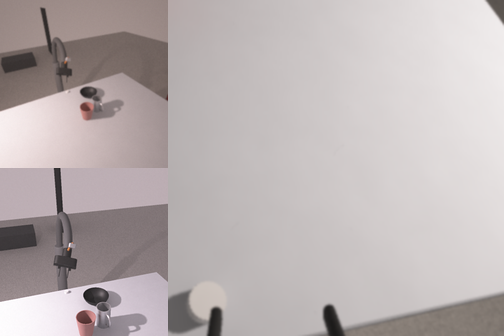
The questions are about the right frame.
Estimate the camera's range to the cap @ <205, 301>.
8.9 in

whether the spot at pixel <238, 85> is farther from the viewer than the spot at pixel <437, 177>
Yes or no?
no

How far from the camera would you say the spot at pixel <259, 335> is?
9.6 in

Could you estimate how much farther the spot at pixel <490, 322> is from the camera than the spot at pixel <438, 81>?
37.9 in

